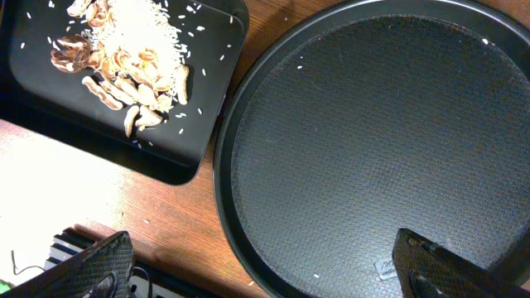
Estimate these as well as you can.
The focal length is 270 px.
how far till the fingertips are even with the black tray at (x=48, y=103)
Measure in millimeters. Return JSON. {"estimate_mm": 221}
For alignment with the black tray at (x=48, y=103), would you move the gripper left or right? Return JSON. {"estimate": "left"}
